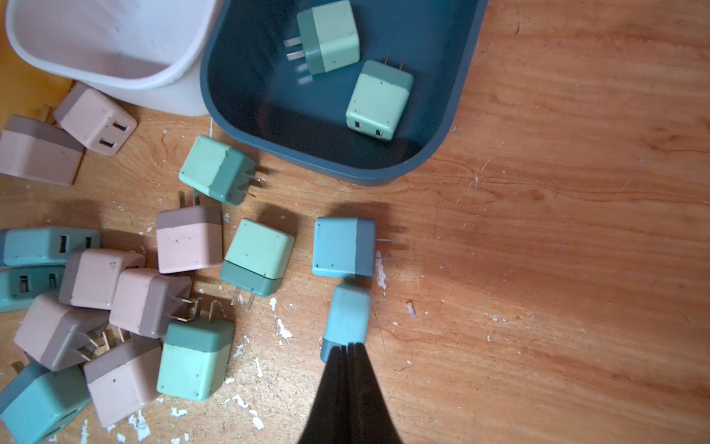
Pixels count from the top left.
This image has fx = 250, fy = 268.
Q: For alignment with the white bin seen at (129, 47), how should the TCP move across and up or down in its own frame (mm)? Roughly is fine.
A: left by 219; up by 118
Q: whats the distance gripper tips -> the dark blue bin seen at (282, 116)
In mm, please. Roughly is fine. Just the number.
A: 193
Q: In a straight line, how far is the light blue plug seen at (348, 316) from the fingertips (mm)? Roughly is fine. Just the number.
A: 74
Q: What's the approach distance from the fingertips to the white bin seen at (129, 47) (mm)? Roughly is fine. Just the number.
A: 227
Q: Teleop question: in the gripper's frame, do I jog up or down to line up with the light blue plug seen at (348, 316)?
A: down
